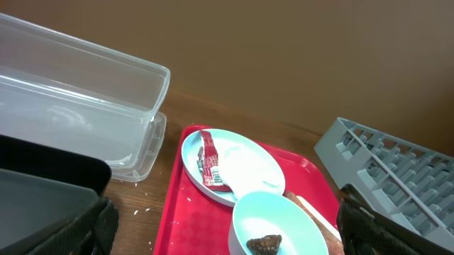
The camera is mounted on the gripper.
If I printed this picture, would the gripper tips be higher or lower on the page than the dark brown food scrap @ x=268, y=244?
higher
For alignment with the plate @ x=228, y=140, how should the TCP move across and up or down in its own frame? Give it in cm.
right: 0.2 cm, then down: 15.2 cm
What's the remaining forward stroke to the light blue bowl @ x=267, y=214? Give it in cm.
about 15.9 cm
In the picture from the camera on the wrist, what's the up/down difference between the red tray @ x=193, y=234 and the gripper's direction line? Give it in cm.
down: 16.2 cm
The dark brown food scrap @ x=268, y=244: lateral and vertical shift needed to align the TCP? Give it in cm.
right: 5.0 cm, then down: 17.5 cm
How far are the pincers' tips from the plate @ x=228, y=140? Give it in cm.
about 36.4 cm
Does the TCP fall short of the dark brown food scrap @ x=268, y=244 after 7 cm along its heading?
yes
